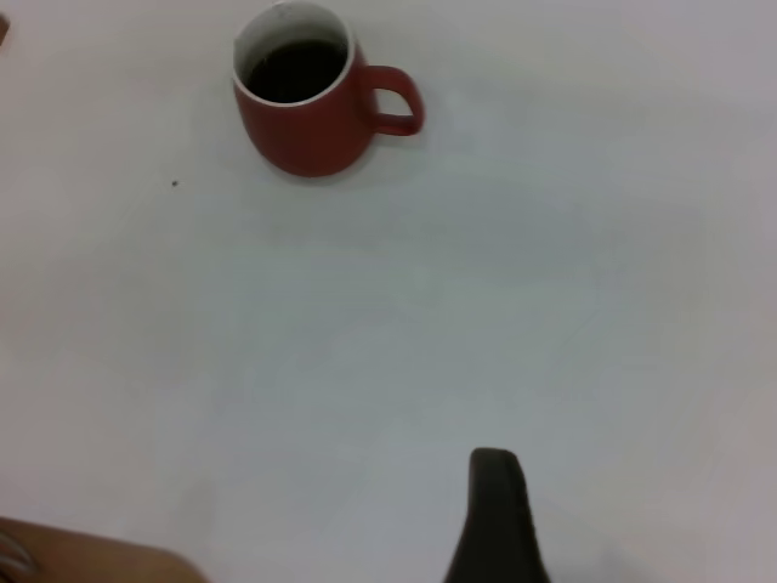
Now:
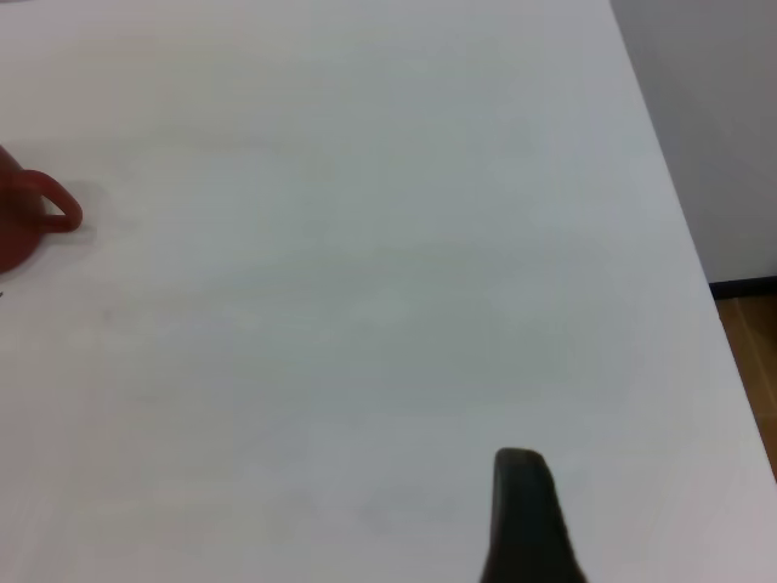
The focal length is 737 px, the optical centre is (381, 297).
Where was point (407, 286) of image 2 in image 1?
[601, 277]
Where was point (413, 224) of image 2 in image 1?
[623, 204]
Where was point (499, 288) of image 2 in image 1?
[708, 304]
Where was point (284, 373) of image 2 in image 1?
[447, 346]
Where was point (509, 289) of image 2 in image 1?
[719, 308]
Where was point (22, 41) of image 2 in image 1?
out of view
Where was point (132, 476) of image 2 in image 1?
[279, 416]
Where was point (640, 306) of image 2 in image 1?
out of view
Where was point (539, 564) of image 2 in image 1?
on the gripper
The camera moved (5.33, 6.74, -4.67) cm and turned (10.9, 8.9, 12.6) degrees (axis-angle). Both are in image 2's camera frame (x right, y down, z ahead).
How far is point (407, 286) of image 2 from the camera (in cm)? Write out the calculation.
Match in image 1: (601, 277)
Lens distortion: small
Without the rotation = (601, 277) rotated by (-10.9, -8.9, -12.6) degrees = (489, 381)
Disparity in y = 381 - 286 = 95 px
Pixels from centre = 381 - 297 = 84 px
Depth = (focal length · move down - pixels from centre · move ahead) / disparity = (737 · 6.74 - 84 · (-4.67)) / 95 = (4967.38 - (-392.28)) / 95 = 5359.66 / 95 = 56.4 cm
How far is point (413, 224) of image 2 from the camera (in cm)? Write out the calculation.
Match in image 1: (623, 204)
Lens distortion: small
Without the rotation = (623, 204) rotated by (-10.9, -8.9, -12.6) degrees = (490, 309)
Disparity in y = 309 - 224 = 85 px
Pixels from centre = 309 - 297 = 12 px
Depth = (focal length · move down - pixels from centre · move ahead) / disparity = (737 · 6.74 - 12 · (-4.67)) / 85 = (4967.38 - (-56.04)) / 85 = 5023.42 / 85 = 59.1 cm
